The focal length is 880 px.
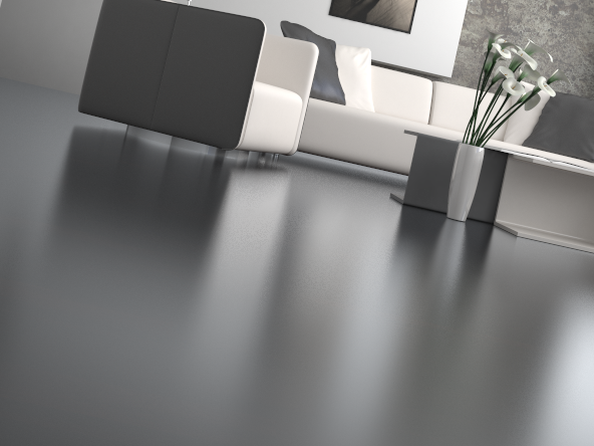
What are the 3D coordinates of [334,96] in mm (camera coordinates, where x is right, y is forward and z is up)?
(238, 5533, 787)

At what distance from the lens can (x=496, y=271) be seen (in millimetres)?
2367

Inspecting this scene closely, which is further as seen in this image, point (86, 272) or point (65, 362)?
point (86, 272)

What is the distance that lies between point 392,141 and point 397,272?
343 centimetres

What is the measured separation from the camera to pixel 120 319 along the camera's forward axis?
1113mm

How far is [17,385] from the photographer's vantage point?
831 mm

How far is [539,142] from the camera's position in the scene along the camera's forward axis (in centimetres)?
575

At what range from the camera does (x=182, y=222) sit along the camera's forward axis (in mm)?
1963

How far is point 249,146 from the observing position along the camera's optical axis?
410 cm

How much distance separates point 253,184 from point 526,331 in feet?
5.54

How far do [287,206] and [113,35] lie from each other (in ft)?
6.12

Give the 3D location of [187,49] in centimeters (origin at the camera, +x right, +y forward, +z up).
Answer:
(-51, 404, 80)

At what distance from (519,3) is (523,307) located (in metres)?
6.62

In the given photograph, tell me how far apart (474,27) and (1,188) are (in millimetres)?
6720

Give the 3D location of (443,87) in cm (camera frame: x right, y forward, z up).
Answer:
(100, 597, 91)

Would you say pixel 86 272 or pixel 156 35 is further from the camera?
pixel 156 35

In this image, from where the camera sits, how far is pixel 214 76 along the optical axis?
399 centimetres

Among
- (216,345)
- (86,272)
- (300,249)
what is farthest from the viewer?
(300,249)

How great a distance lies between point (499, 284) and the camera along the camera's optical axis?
2.15 meters

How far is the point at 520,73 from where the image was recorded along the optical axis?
364 cm

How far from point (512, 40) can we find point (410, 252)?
242 inches

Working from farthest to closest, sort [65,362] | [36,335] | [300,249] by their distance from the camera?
[300,249]
[36,335]
[65,362]

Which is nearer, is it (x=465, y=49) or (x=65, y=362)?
(x=65, y=362)
